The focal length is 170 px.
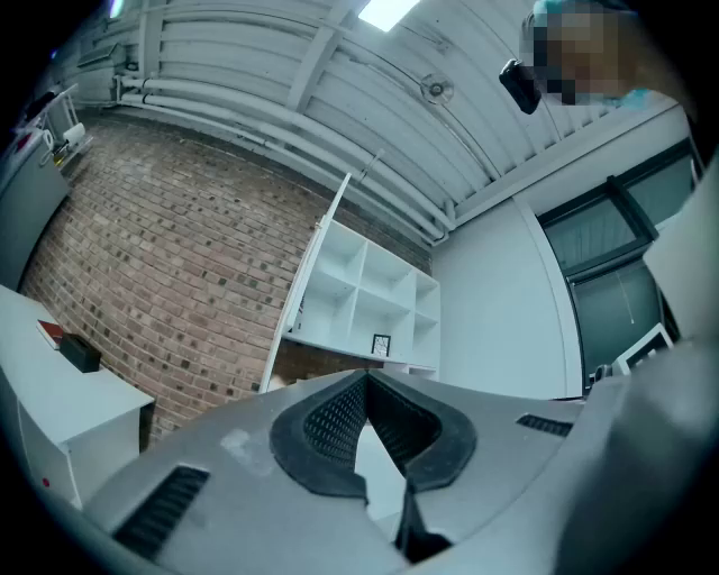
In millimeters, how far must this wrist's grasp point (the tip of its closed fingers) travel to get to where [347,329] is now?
672

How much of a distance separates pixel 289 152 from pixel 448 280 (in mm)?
1851

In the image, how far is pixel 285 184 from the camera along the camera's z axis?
1.14 metres

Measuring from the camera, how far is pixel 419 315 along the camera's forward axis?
1.07m

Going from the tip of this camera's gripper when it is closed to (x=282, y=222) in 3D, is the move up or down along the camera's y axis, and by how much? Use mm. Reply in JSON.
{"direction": "up", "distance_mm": 486}

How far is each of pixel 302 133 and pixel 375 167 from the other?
0.73 metres

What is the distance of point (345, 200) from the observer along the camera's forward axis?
144.9 centimetres

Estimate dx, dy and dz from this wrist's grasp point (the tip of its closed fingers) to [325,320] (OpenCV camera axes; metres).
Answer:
(-0.223, 0.141, 0.837)

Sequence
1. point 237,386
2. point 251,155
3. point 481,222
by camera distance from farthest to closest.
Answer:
point 481,222 > point 251,155 > point 237,386

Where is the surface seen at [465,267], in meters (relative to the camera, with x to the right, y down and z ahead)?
(1.006, -0.186, 1.510)

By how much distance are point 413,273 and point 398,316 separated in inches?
12.59

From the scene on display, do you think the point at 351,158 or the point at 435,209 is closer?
the point at 351,158

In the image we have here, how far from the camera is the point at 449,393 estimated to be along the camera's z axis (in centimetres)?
6.2

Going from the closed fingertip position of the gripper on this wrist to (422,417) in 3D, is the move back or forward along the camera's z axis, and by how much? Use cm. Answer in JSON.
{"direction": "back", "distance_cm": 5.5}

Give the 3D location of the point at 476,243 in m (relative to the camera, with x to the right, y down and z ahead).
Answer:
(1.135, -0.436, 1.479)

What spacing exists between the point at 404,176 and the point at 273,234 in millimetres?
1375

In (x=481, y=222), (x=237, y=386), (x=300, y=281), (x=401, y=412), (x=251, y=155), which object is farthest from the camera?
(x=481, y=222)

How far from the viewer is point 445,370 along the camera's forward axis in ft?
4.30

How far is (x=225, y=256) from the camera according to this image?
0.79m

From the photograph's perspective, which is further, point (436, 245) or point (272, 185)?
point (436, 245)

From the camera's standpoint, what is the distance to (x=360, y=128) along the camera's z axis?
45.29 inches

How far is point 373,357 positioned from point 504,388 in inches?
39.45

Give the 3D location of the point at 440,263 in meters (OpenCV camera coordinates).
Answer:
(0.876, -0.264, 1.797)

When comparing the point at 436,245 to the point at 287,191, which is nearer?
the point at 287,191

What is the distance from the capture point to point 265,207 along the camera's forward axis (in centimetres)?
100.3

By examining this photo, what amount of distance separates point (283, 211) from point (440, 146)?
57.03 inches

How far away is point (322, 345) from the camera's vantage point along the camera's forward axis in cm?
66.1
